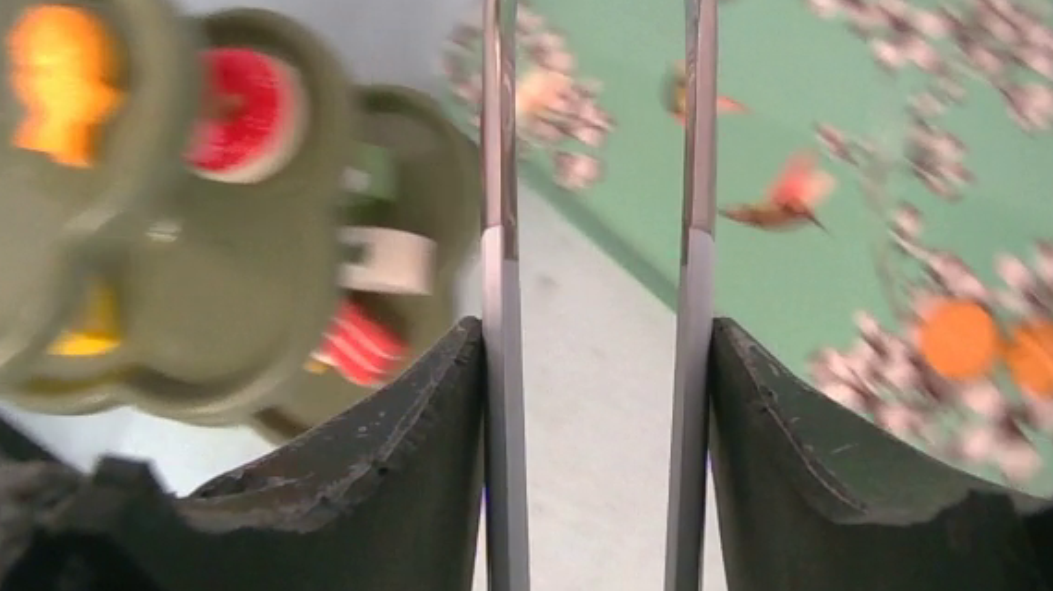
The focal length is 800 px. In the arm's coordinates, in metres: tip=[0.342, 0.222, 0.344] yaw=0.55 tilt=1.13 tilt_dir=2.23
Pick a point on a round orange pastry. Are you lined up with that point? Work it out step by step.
Round orange pastry: pixel (959, 337)
Spot straight below the gripper: (732, 397)
Error right in the image: about 0.126 m
Error up in the image: about 0.031 m
Image right, in the arm's axes = (cos(yaw), sin(yaw)) = (cos(0.55), sin(0.55)) = (0.853, 0.523)
Image up, in the arm's axes = (-sin(yaw), cos(yaw)) = (-0.523, 0.853)
Move = error right * image right + error up * image up = 0.126 * (0.853, 0.523) + 0.031 * (-0.523, 0.853) = (0.091, 0.092) m
Target = tip + move = (0.342, 0.222) + (0.091, 0.092) = (0.433, 0.314) m
Length of the move = sqrt(0.091^2 + 0.092^2) = 0.129 m
Lined up (within 0.02 m)? 0.129 >= 0.02, so no
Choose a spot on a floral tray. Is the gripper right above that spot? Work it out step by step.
Floral tray: pixel (1020, 170)
Spot straight below the gripper: (732, 397)
Error right in the image: about 0.168 m
Error up in the image: about 0.123 m
Image right, in the arm's axes = (cos(yaw), sin(yaw)) = (cos(0.55), sin(0.55)) = (0.853, 0.523)
Image up, in the arm's axes = (-sin(yaw), cos(yaw)) = (-0.523, 0.853)
Move = error right * image right + error up * image up = 0.168 * (0.853, 0.523) + 0.123 * (-0.523, 0.853) = (0.079, 0.193) m
Target = tip + move = (0.342, 0.222) + (0.079, 0.193) = (0.421, 0.415) m
Length of the move = sqrt(0.079^2 + 0.193^2) = 0.209 m
Lined up (within 0.02 m)? 0.209 >= 0.02, so no
